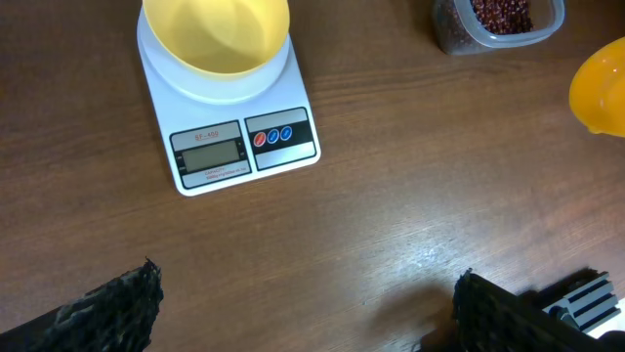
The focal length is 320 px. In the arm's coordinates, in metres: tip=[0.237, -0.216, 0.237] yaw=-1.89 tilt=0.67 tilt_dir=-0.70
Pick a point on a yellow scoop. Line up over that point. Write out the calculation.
Yellow scoop: pixel (598, 86)
Going straight down, the gripper lands at: (244, 243)
Error right in the picture ≈ 0.211 m
Error up in the picture ≈ 0.113 m
Picture right, in the arm's axes = (cos(yaw), sin(yaw)) = (cos(-1.89), sin(-1.89)) = (-0.314, -0.949)
Picture up, in the arm's axes = (-sin(yaw), cos(yaw)) = (0.949, -0.314)
Move = error right × picture right + error up × picture up = 0.211 × (-0.314, -0.949) + 0.113 × (0.949, -0.314) = (0.041, -0.236) m
Goal = tip + move = (0.237, -0.216) + (0.041, -0.236) = (0.278, -0.452) m
Length of the move = √(0.041² + (-0.236)²) = 0.240 m
Lined up to begin with (within 0.02 m)? 0.240 ≥ 0.02, so no
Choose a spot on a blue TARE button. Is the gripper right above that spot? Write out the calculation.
Blue TARE button: pixel (274, 135)
Going straight down, the gripper lands at: (244, 243)
Error right in the picture ≈ 0.025 m
Error up in the picture ≈ 0.113 m
Picture right, in the arm's axes = (cos(yaw), sin(yaw)) = (cos(-1.89), sin(-1.89)) = (-0.314, -0.949)
Picture up, in the arm's axes = (-sin(yaw), cos(yaw)) = (0.949, -0.314)
Move = error right × picture right + error up × picture up = 0.025 × (-0.314, -0.949) + 0.113 × (0.949, -0.314) = (0.099, -0.059) m
Goal = tip + move = (0.237, -0.216) + (0.099, -0.059) = (0.336, -0.275) m
Length of the move = √(0.099² + (-0.059)²) = 0.115 m
Lined up (within 0.02 m)? 0.115 ≥ 0.02, so no
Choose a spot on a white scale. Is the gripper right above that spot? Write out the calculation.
White scale: pixel (237, 123)
Going straight down, the gripper lands at: (244, 243)
Error right in the picture ≈ -0.014 m
Error up in the picture ≈ 0.121 m
Picture right, in the arm's axes = (cos(yaw), sin(yaw)) = (cos(-1.89), sin(-1.89)) = (-0.314, -0.949)
Picture up, in the arm's axes = (-sin(yaw), cos(yaw)) = (0.949, -0.314)
Move = error right × picture right + error up × picture up = -0.014 × (-0.314, -0.949) + 0.121 × (0.949, -0.314) = (0.119, -0.025) m
Goal = tip + move = (0.237, -0.216) + (0.119, -0.025) = (0.356, -0.241) m
Length of the move = √(0.119² + (-0.025)²) = 0.122 m
Lined up (within 0.02 m)? 0.122 ≥ 0.02, so no
